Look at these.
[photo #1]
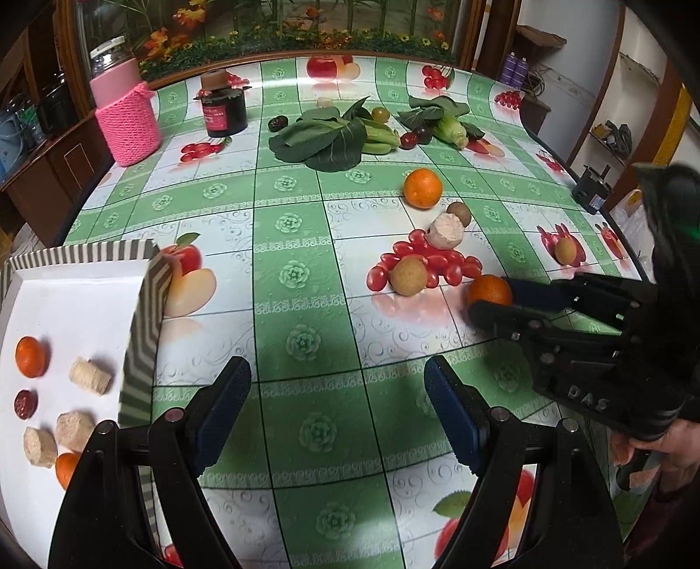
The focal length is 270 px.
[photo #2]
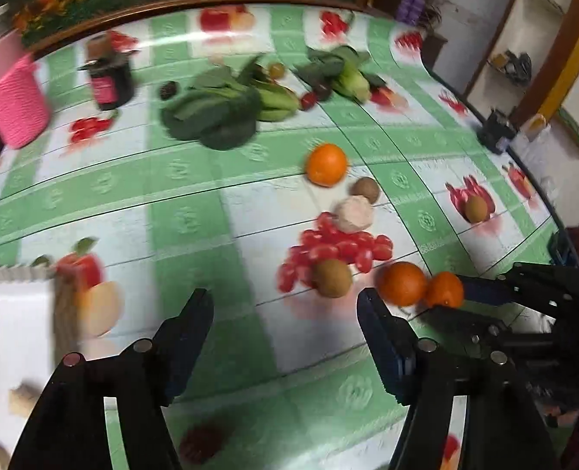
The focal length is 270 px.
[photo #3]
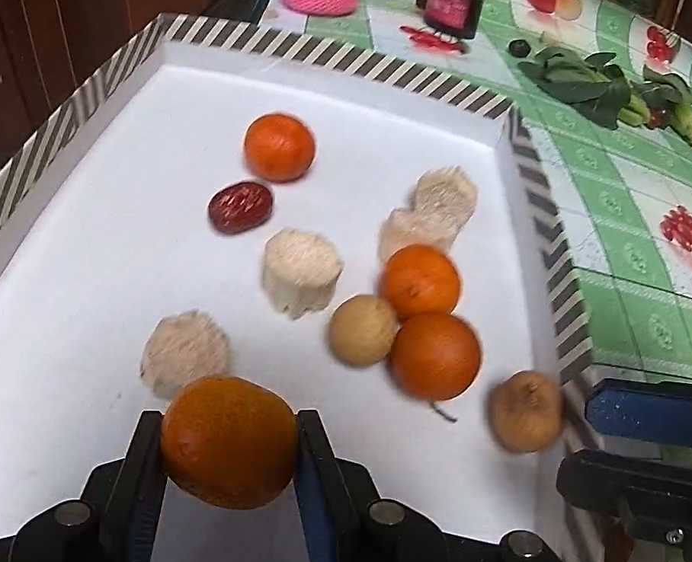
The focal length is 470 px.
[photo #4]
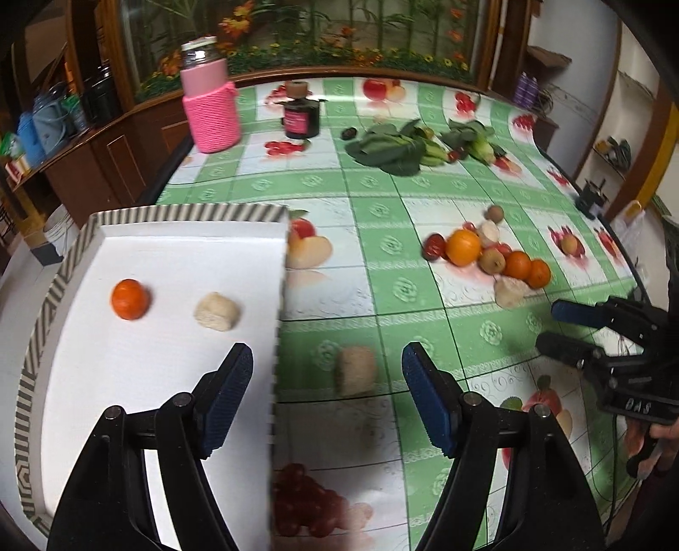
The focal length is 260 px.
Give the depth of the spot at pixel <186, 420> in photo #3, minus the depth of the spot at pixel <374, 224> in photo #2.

-4 inches.

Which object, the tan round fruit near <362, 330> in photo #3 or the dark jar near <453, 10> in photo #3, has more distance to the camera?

The dark jar.

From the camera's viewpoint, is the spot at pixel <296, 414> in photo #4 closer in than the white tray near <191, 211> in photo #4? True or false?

True.

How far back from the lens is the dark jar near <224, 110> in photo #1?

About 10 inches.

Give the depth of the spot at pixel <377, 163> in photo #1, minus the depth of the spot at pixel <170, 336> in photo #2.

7 inches.

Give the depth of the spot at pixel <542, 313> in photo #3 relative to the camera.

About 8 inches.

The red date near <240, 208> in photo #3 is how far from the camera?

About 7 inches.

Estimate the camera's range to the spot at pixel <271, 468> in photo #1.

About 4 inches.

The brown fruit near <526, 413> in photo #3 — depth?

About 6 inches.

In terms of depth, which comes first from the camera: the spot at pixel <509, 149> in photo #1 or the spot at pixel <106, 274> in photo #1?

The spot at pixel <106, 274> in photo #1.

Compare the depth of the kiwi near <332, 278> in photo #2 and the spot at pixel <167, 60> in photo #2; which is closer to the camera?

The kiwi near <332, 278> in photo #2.

